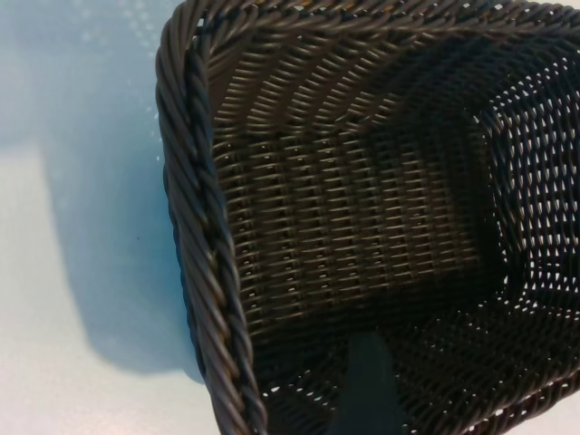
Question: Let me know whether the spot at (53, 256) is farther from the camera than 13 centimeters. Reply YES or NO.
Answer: YES.

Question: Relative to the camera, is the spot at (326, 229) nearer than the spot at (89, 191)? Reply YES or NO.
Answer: NO.

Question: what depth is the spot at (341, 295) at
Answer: About 20.6 centimeters.

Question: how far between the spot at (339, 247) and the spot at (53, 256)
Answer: About 11.1 centimeters.

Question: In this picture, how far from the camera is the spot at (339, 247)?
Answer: About 20.6 centimeters.

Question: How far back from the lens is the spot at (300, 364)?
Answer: About 19.4 centimeters.

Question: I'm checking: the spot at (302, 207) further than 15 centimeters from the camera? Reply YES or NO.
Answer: YES.

